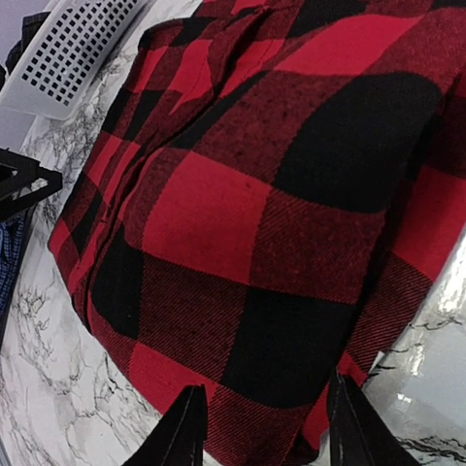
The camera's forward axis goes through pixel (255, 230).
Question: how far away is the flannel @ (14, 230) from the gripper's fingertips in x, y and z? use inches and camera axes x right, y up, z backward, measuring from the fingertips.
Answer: (-11.2, 2.0, -9.1)

